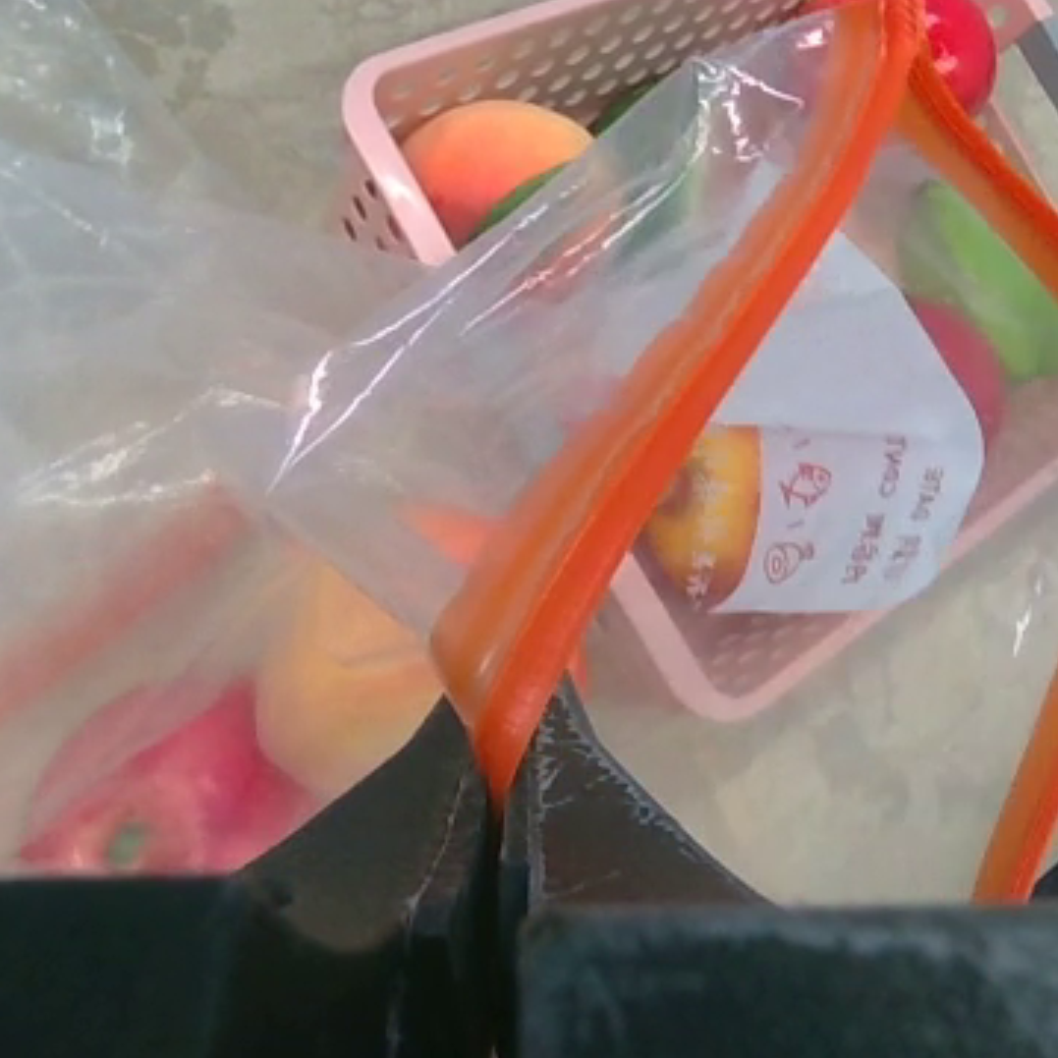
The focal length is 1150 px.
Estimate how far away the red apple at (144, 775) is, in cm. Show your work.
True span ~ 6.2 cm
Opposite edges: (45, 775), (287, 775)
Span in pixels = 287 - 45 = 242 px
Depth = focal length * true span / span in pixels = 1150 * 6.2 / 242 = 29.5 cm
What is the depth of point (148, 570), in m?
0.313
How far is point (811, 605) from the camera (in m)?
0.340
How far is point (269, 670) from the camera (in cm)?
31.1
